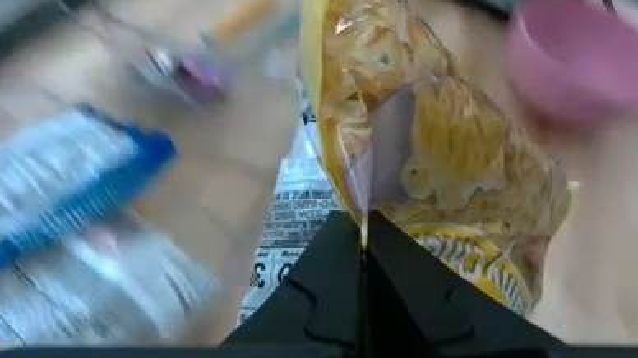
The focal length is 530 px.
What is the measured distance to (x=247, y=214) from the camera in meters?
0.38

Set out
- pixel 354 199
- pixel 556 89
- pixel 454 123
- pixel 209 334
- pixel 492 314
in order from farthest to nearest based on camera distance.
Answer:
pixel 556 89, pixel 209 334, pixel 454 123, pixel 354 199, pixel 492 314

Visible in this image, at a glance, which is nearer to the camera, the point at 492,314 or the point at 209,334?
the point at 492,314

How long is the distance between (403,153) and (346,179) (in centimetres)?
1.9

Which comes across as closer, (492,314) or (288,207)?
(492,314)

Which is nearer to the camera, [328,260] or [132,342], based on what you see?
[328,260]

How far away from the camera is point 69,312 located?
0.832ft

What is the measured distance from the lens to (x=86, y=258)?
10.79 inches

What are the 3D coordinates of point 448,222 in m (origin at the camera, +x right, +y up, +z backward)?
(0.029, -0.010, -0.120)

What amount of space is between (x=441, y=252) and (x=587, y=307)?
34.0 centimetres

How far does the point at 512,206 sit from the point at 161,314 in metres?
0.20

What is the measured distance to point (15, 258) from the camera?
0.864ft

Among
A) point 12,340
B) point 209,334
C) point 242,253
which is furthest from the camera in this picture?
point 242,253

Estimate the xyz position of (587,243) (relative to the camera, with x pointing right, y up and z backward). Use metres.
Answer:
(0.216, -0.052, -0.437)

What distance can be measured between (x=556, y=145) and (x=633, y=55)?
0.397ft

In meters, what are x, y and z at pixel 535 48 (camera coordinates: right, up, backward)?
(0.184, 0.112, -0.451)

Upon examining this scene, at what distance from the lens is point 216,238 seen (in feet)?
1.18

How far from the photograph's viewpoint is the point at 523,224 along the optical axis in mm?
138

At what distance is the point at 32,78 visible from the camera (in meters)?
0.39

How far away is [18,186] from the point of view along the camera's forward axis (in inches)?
11.08

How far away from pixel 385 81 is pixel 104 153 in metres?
0.24

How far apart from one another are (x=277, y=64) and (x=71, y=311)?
278mm

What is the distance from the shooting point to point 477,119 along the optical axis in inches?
4.71
